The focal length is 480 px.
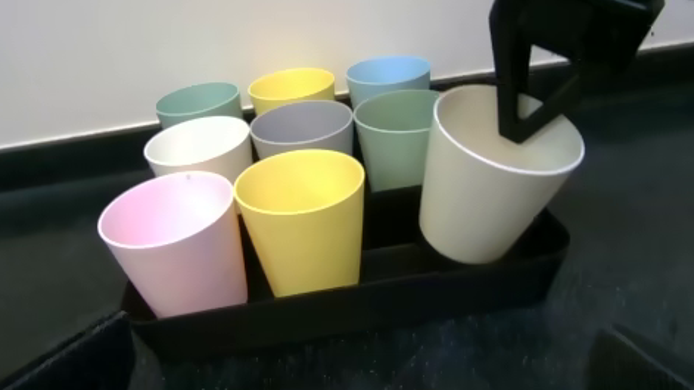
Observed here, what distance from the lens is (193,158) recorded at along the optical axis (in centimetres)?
37.8

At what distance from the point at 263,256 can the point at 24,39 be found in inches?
15.47

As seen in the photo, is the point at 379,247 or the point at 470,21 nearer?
the point at 379,247

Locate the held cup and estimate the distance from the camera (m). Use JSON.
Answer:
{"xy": [489, 184], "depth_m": 0.237}

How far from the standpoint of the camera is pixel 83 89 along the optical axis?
0.51 metres

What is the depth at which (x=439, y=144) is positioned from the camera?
24.7cm

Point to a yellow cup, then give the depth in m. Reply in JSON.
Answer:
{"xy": [302, 220], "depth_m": 0.251}

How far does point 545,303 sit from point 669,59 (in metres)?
0.43

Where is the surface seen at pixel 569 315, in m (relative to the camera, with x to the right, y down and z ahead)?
(0.134, 0.073, 0.289)

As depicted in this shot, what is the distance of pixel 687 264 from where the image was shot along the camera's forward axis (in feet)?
1.04

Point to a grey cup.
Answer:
[301,130]

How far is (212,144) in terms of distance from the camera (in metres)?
0.38

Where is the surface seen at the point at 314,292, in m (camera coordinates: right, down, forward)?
(-0.018, 0.055, 0.268)

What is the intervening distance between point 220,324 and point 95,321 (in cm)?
12.4

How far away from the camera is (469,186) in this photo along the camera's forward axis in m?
0.24

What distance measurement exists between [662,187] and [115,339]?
0.43 metres

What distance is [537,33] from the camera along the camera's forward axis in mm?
212

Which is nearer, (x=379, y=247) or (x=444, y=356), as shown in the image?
(x=444, y=356)

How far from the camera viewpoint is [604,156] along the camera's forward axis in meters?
0.45

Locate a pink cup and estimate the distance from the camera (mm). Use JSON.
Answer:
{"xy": [176, 250], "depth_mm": 245}

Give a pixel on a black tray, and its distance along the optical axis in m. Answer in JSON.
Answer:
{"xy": [360, 299], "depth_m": 0.275}

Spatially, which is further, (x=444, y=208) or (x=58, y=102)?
(x=58, y=102)
